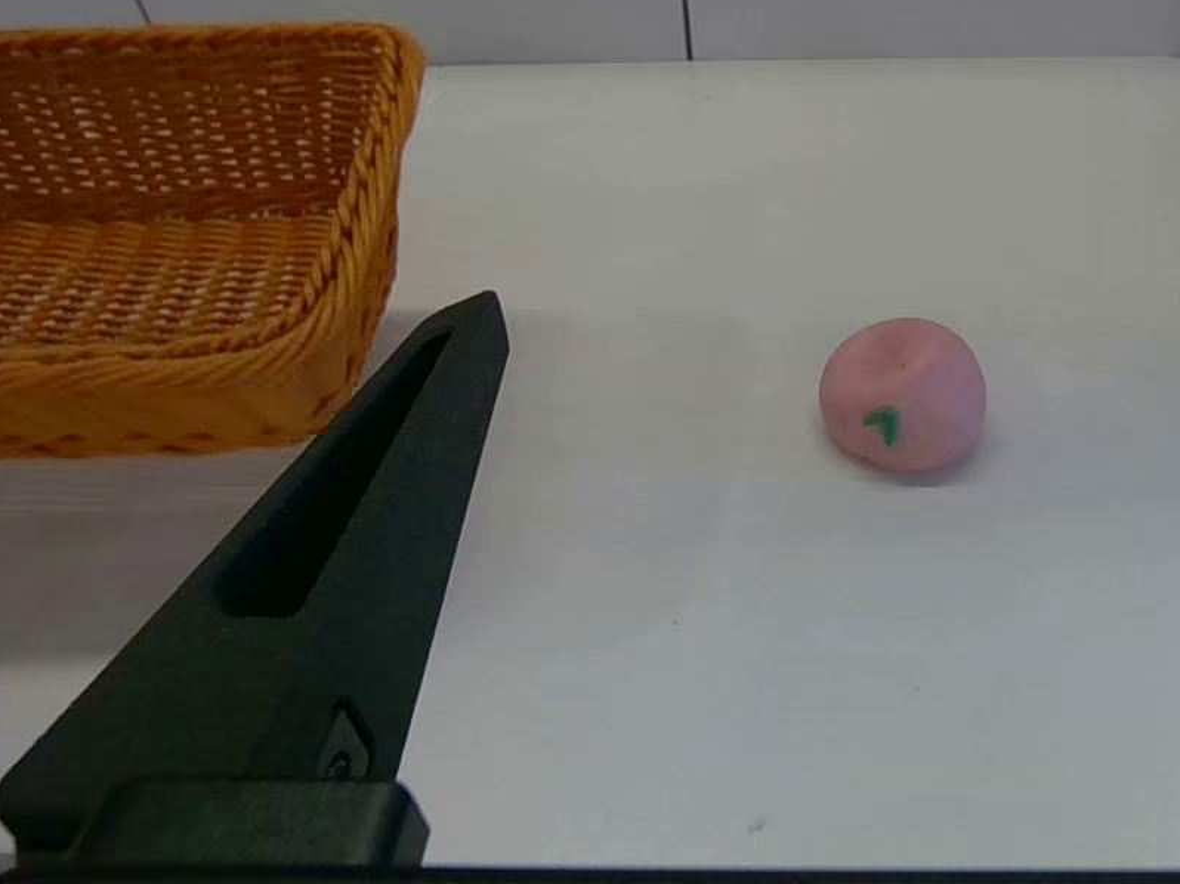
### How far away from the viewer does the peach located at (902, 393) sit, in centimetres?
34.7 centimetres.

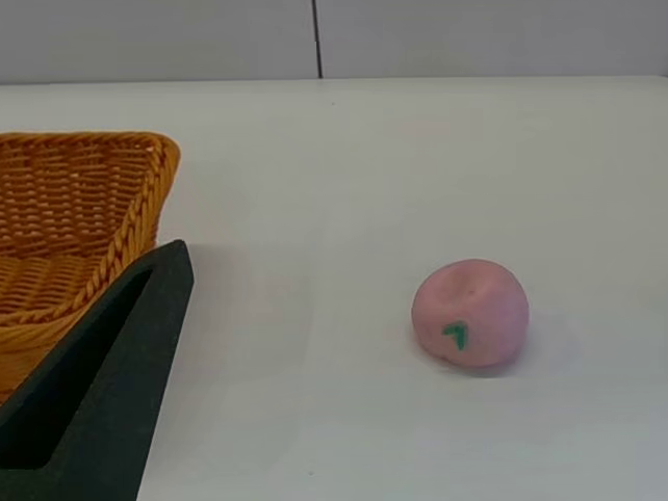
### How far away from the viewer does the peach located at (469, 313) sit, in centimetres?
34.8 centimetres.

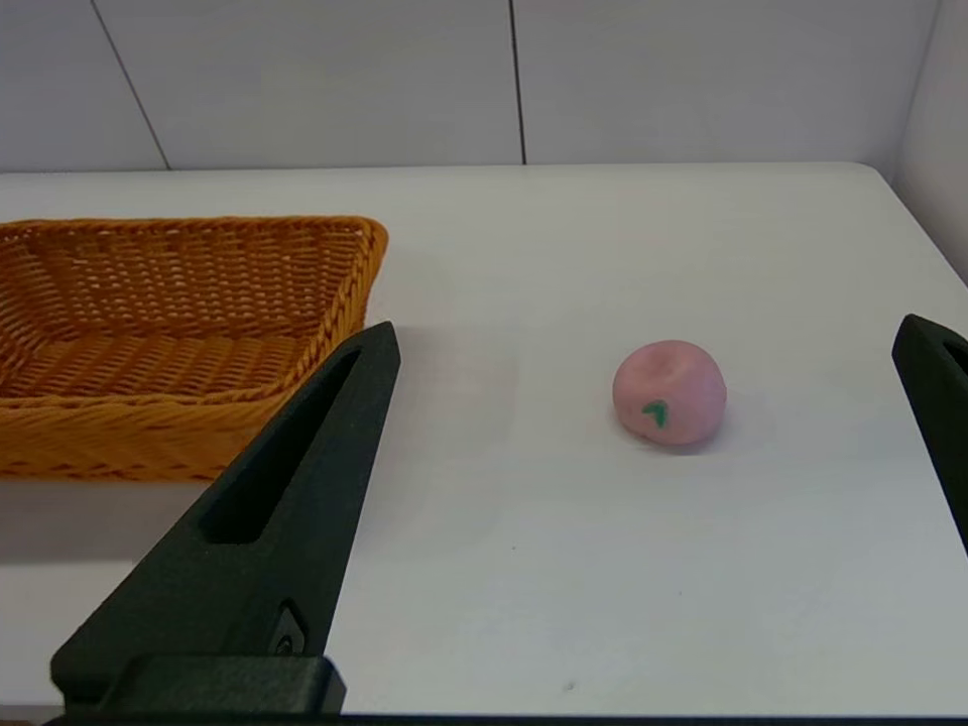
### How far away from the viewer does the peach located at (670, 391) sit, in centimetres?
34.7 centimetres.

